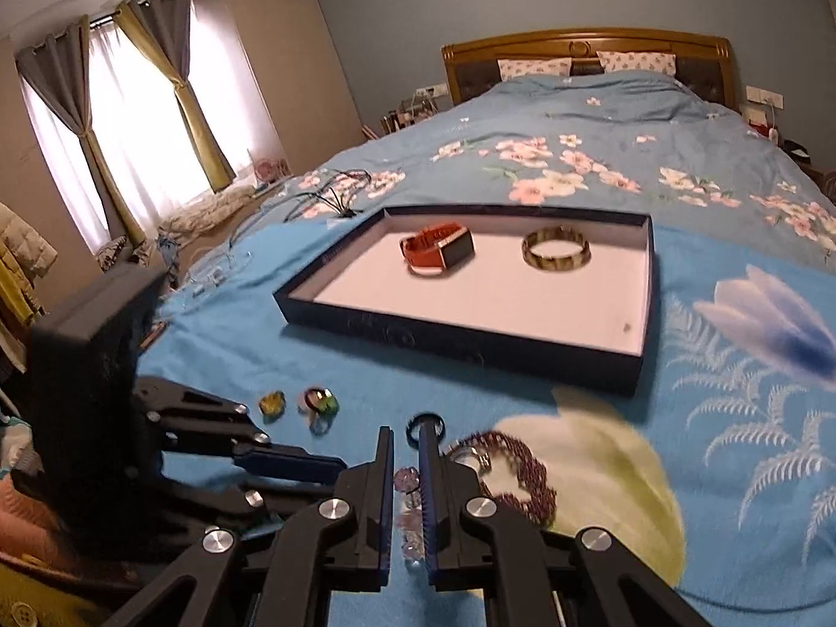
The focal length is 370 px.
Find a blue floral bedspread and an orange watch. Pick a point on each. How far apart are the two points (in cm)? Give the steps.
Blue floral bedspread: pixel (629, 140), depth ~ 79.7 cm
Orange watch: pixel (439, 247), depth ~ 31.7 cm
Offset in the image plane ~ 78.7 cm
Depth offset = 79.7 - 31.7 = 48.0 cm
Distance = sqrt(offset in the image plane**2 + depth offset**2) = sqrt(78.7**2 + 48.0**2) = 92.2 cm
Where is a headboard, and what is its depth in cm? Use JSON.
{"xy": [467, 60], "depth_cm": 184.1}
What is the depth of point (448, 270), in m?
0.332
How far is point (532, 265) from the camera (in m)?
0.301
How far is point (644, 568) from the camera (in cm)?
5.5
